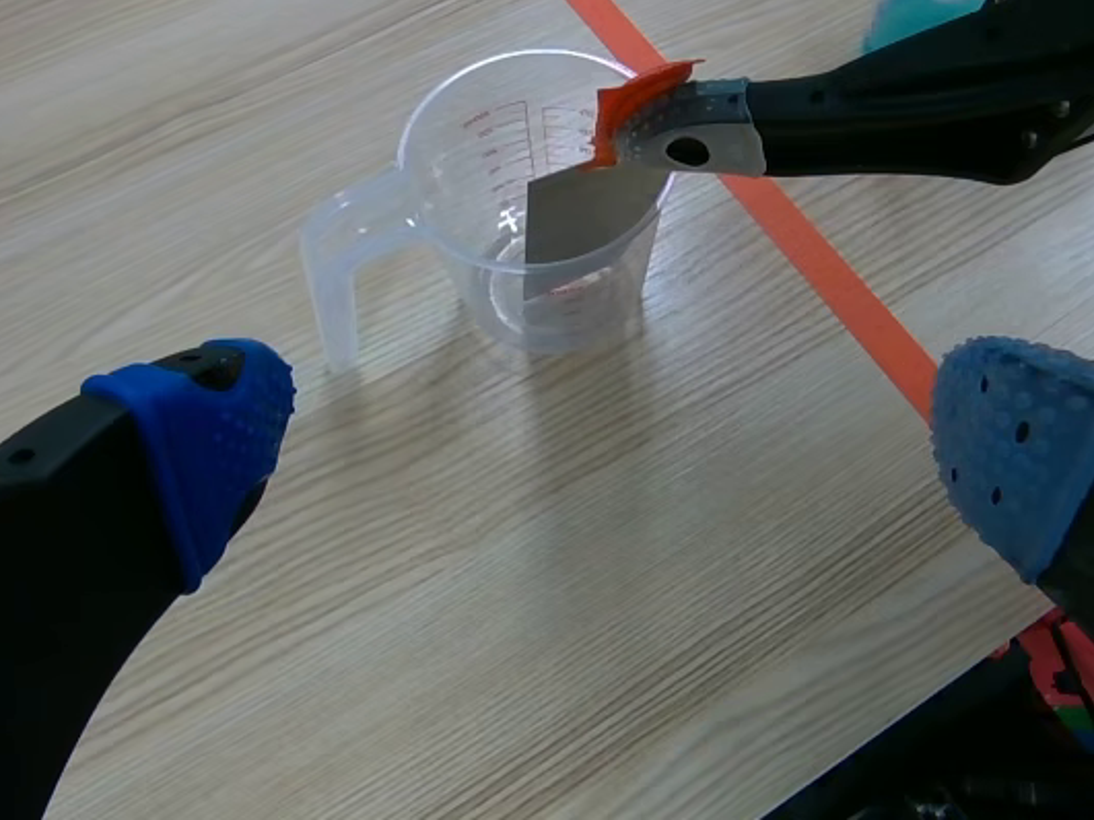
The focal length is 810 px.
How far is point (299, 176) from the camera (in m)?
0.38
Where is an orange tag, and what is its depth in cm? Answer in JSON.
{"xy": [617, 104], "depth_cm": 20.5}
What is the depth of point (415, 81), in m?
0.40
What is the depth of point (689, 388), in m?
0.32
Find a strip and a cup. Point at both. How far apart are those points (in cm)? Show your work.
Strip: pixel (901, 357), depth ≈ 32.3 cm
Cup: pixel (507, 120), depth ≈ 31.1 cm
Gap in the image plane ≈ 18.2 cm
Depth gap = 32.3 - 31.1 = 1.2 cm
Total distance = √(gap in the image plane² + depth gap²) = √(18.2² + 1.2²) = 18.2 cm
